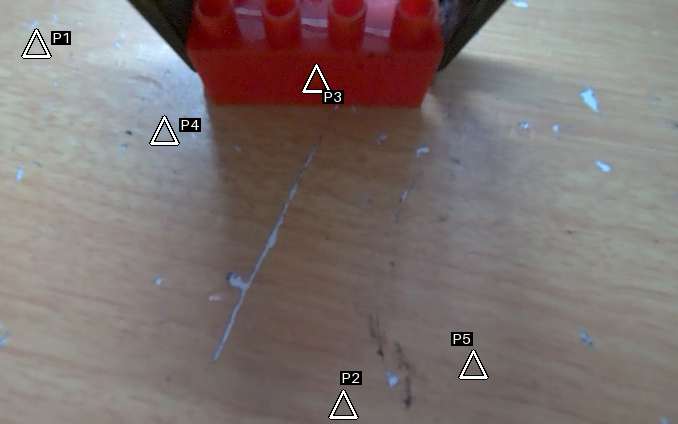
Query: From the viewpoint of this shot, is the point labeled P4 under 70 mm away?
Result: no
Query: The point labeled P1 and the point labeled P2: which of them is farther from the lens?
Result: point labeled P1
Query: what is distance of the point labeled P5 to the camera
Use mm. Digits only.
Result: 69
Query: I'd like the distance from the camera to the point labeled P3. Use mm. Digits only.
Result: 84
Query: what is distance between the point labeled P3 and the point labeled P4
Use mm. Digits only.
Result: 46
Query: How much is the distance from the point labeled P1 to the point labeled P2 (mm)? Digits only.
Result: 139
